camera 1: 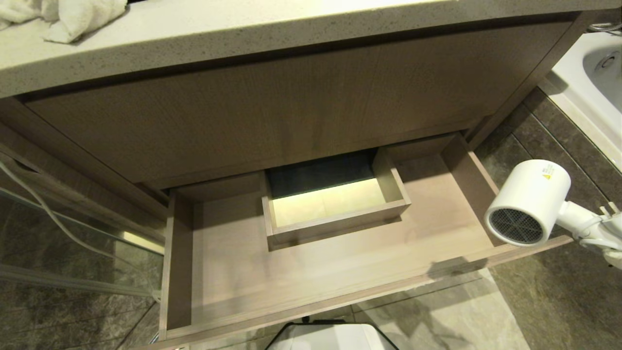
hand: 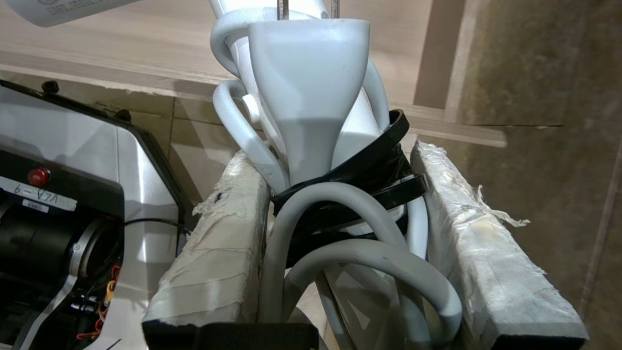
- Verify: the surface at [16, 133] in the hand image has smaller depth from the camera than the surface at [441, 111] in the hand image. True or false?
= False.
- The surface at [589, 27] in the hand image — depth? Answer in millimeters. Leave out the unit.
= 384
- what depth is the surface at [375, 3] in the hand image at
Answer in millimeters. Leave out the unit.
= 532
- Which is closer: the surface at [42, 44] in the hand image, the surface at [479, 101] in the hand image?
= surface at [42, 44] in the hand image
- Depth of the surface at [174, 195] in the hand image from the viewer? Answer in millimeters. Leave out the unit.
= 584
